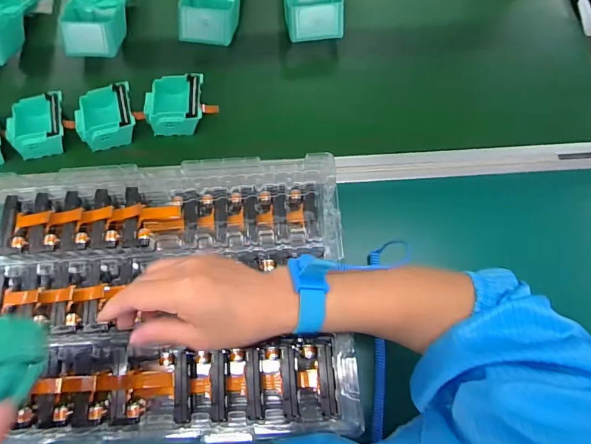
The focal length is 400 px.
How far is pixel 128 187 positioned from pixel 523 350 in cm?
38.5

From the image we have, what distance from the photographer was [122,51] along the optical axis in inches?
23.86

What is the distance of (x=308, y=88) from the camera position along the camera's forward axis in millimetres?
633

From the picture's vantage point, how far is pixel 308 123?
65.4 cm

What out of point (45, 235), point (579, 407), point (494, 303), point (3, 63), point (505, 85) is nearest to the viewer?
point (579, 407)

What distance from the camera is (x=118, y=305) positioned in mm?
285

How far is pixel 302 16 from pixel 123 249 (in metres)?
0.418

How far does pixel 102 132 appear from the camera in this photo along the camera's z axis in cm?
52.0

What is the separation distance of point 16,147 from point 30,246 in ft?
0.630

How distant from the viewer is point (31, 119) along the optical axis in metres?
0.528

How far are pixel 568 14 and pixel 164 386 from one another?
2.648 feet

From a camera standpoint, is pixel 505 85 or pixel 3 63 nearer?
pixel 3 63

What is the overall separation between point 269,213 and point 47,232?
0.237 metres

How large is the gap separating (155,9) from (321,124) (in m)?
0.326

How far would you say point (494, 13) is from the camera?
0.791 meters

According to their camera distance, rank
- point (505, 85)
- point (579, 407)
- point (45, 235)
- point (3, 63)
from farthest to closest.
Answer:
point (505, 85), point (3, 63), point (45, 235), point (579, 407)

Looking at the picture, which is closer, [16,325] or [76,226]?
[16,325]

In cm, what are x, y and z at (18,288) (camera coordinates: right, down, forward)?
(-28.3, 6.8, 39.2)

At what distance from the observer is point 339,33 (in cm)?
60.2

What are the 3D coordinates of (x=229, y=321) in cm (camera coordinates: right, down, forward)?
(-4.8, 7.1, 28.8)

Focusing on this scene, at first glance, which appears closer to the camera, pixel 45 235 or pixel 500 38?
pixel 45 235

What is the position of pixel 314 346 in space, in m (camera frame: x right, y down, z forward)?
(0.017, 0.116, 0.379)

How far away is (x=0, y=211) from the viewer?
0.415 metres
